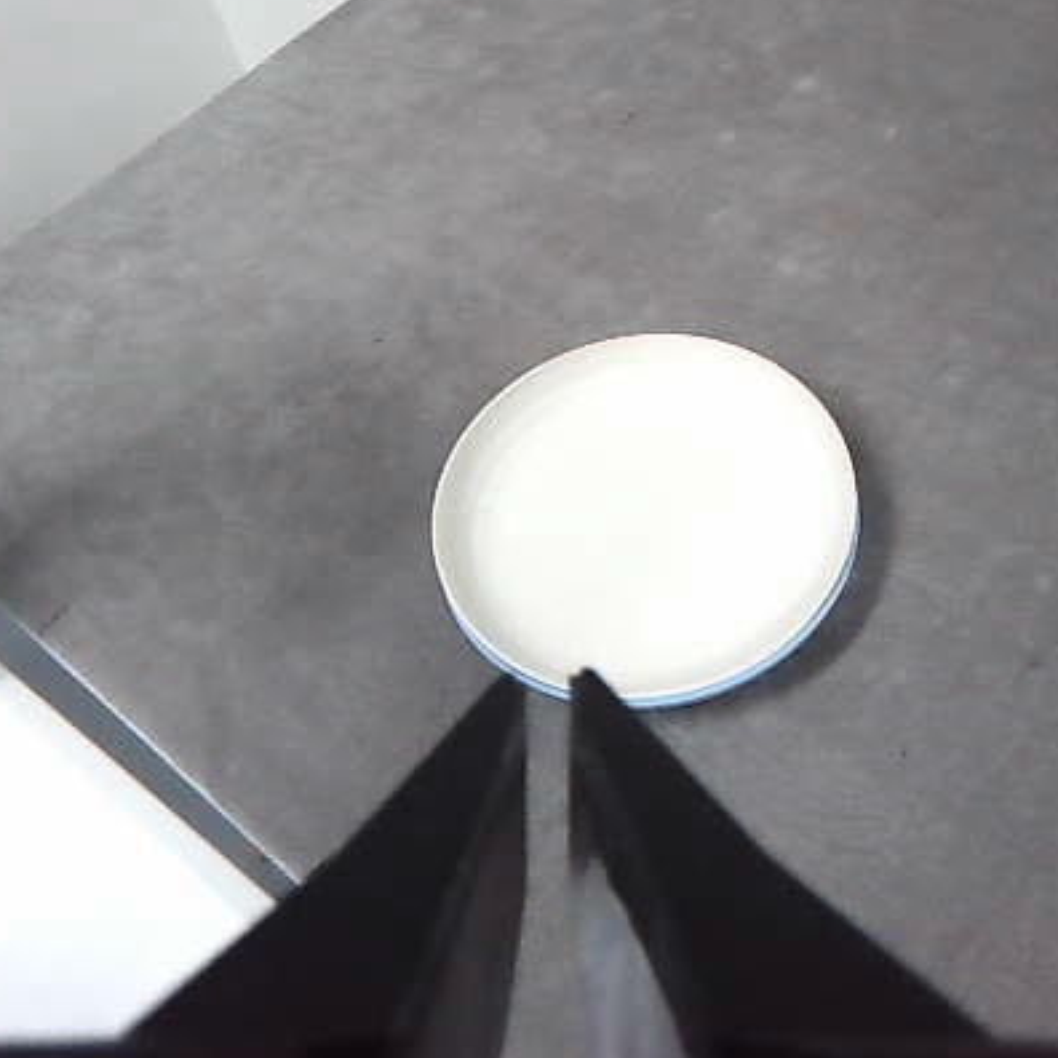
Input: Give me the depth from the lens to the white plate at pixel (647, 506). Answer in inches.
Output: Close to 23.1 inches.
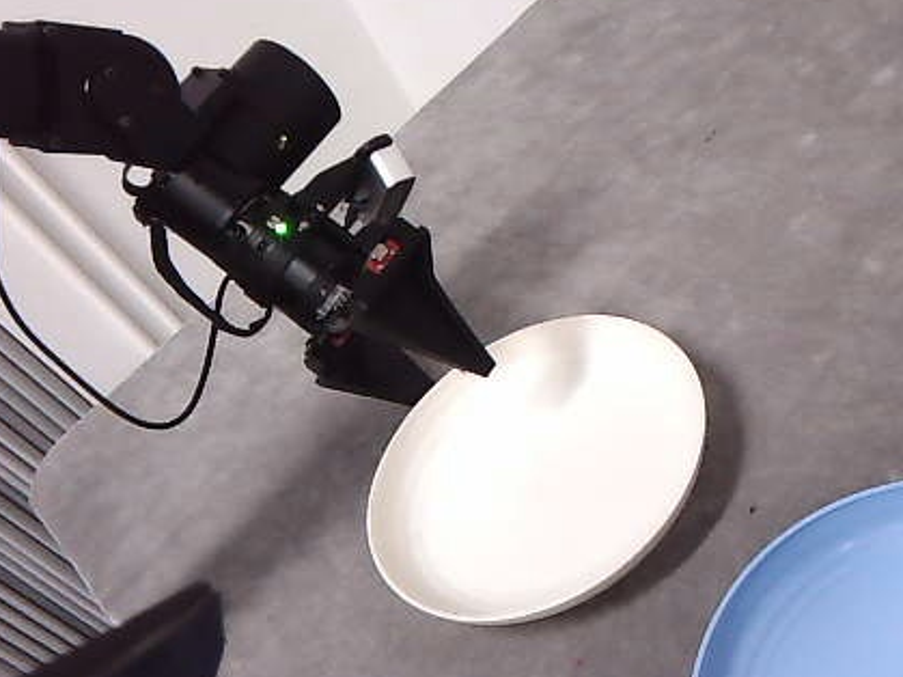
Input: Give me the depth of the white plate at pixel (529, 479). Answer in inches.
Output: Close to 21.0 inches.
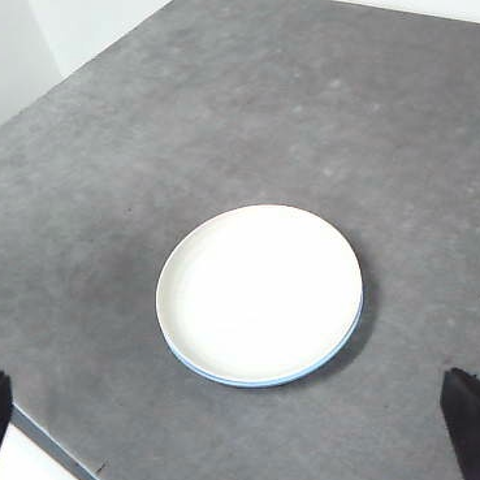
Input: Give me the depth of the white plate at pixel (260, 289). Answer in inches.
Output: Close to 23.2 inches.
